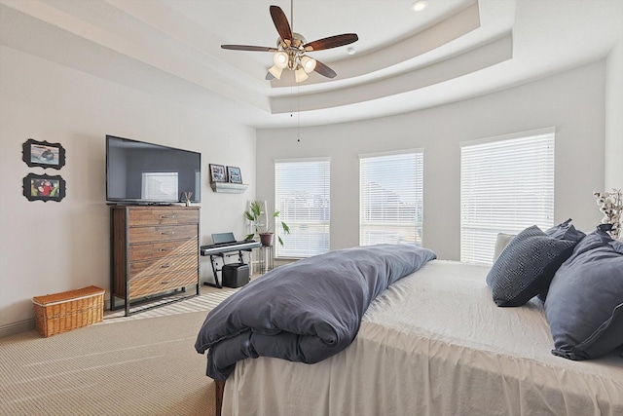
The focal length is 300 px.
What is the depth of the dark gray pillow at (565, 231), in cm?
169.7
